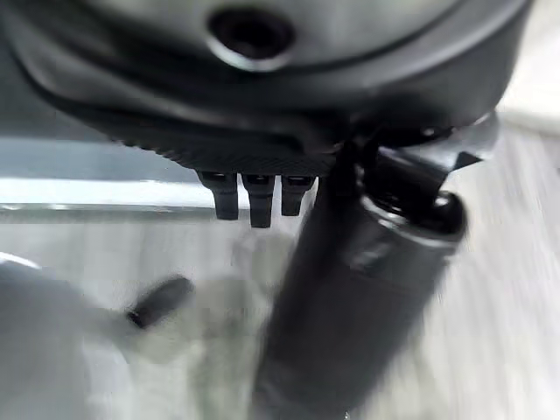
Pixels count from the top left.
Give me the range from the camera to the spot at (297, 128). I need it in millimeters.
approximately 61 mm
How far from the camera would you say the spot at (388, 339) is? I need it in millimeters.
approximately 60 mm
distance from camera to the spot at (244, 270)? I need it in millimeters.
approximately 614 mm
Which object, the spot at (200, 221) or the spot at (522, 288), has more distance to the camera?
the spot at (522, 288)
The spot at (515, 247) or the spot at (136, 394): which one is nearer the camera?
the spot at (136, 394)
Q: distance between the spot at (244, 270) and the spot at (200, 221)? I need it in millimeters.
approximately 152 mm
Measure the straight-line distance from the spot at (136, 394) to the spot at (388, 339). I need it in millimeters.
approximately 621 mm
